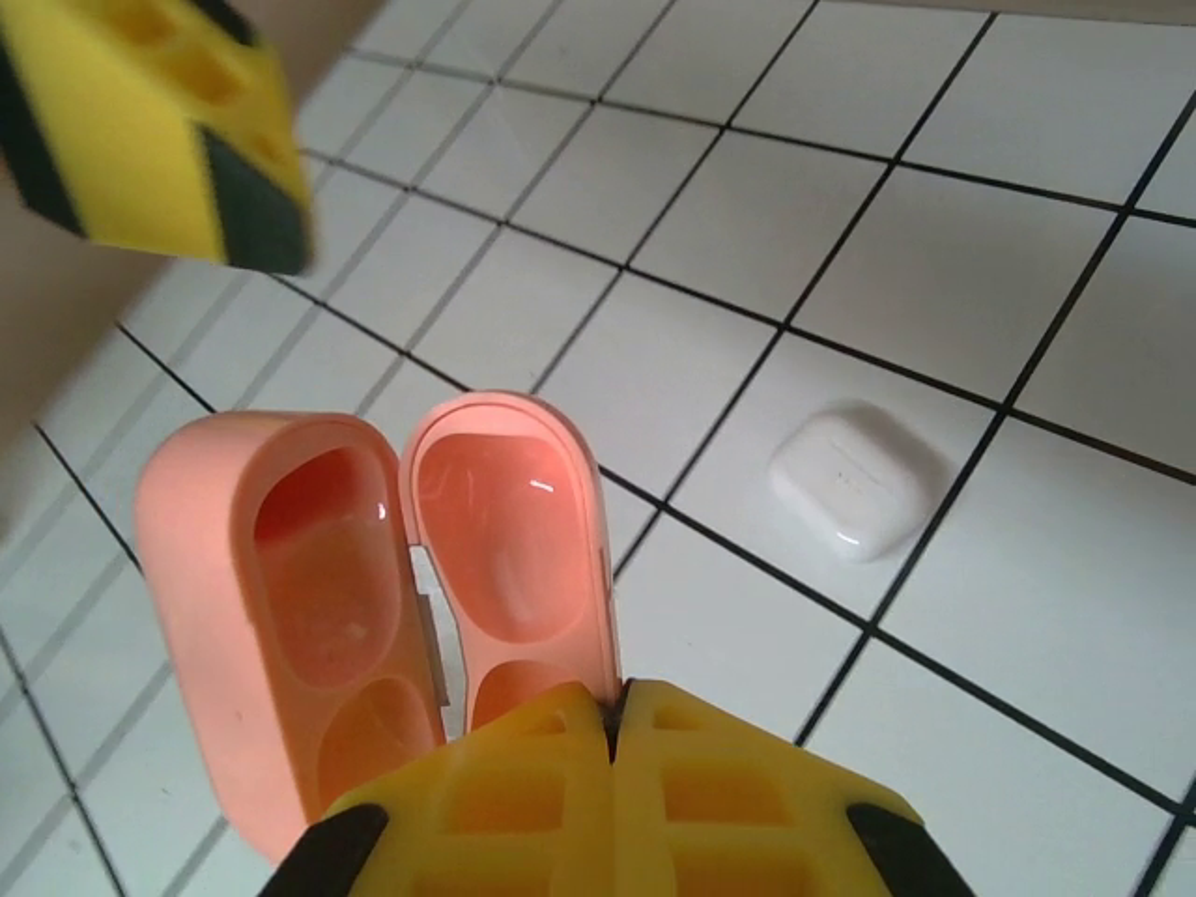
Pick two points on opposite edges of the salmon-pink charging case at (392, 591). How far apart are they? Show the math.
Actual span ~ 5.0 cm
Edges: (174, 660), (604, 526)
Apparent span = sqrt((604 - 174)**2 + (660 - 526)**2) = 450 px
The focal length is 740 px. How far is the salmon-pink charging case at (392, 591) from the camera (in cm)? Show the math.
Distance = focal length * actual span / apparent span = 740 * 5.0 / 450 = 8.2 cm
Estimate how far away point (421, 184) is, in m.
0.504
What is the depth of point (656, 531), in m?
0.322
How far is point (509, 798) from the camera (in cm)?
7.0
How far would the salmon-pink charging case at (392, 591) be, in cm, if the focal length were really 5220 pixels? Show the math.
Distance = focal length * actual span / apparent span = 5220 * 5.0 / 450 = 58.0 cm
